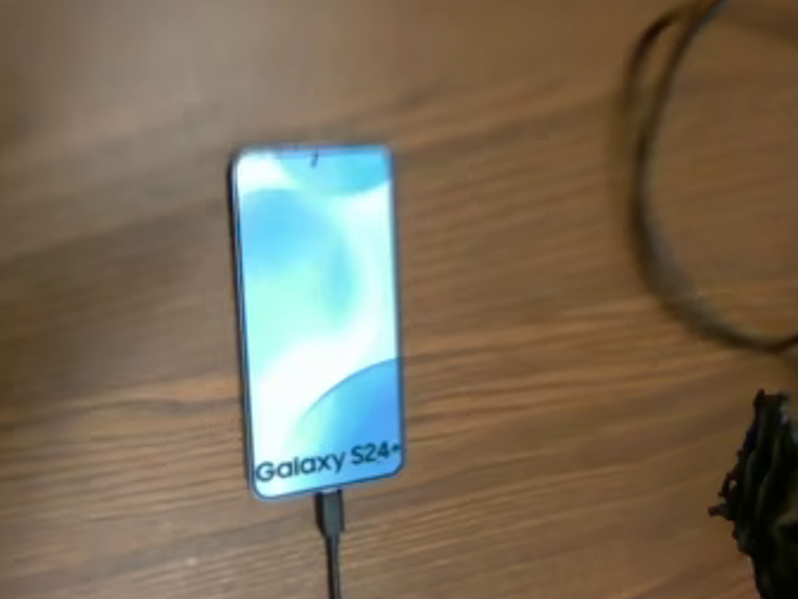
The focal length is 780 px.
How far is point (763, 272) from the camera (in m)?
0.44
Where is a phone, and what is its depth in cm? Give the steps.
Pixel: (314, 227)
Endpoints: (309, 147), (329, 489)
Apparent size = sqrt((329 - 309)^2 + (489 - 147)^2) = 343 px
True size ≈ 15.8 cm
Distance from the camera = focal length * true size / apparent size = 780 * 15.8 / 343 = 35.9 cm
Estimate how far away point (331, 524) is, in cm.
36.1
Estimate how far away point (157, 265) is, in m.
0.33
